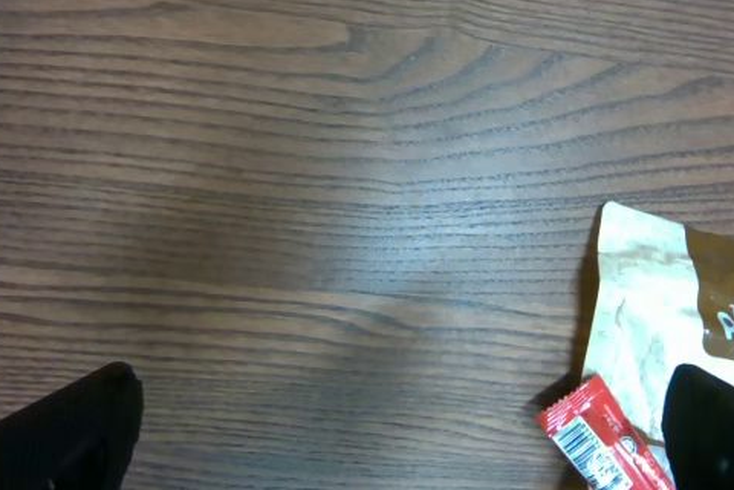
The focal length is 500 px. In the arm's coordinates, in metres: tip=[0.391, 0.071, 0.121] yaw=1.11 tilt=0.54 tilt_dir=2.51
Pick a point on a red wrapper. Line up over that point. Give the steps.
Red wrapper: pixel (586, 426)
Going straight down, the gripper lands at: (364, 313)
Offset right in the image ≈ 0.094 m
Offset up in the image ≈ -0.046 m
Image right, in the arm's axes = (cos(yaw), sin(yaw)) = (cos(1.11), sin(1.11)) = (0.445, 0.896)
Image up, in the arm's axes = (-sin(yaw), cos(yaw)) = (-0.896, 0.445)
Move = offset right × image right + offset up × image up = 0.094 × (0.445, 0.896) + (-0.046) × (-0.896, 0.445) = (0.083, 0.064) m
Goal = tip + move = (0.391, 0.071) + (0.083, 0.064) = (0.474, 0.135) m
Length of the move = √(0.083² + 0.064²) = 0.105 m
Lined up to begin with (within 0.02 m)? 0.105 ≥ 0.02, so no
